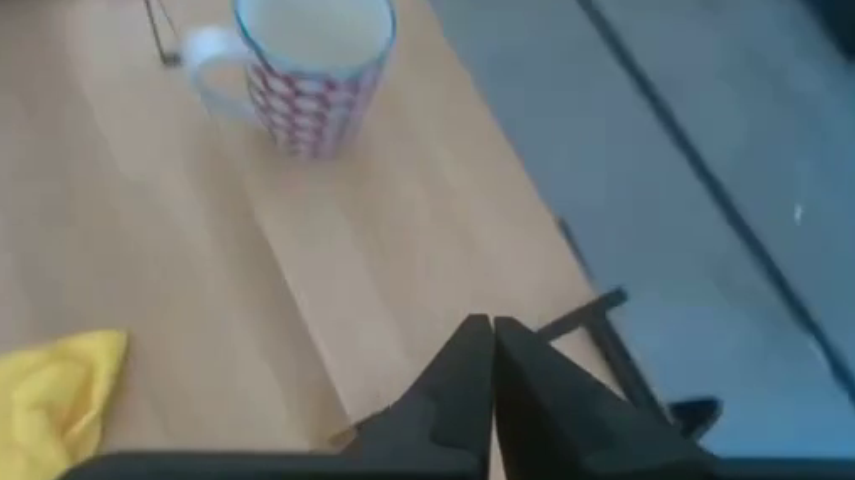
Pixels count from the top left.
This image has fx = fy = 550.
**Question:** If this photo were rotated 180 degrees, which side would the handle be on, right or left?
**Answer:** right

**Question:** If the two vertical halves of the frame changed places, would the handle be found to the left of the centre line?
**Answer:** no

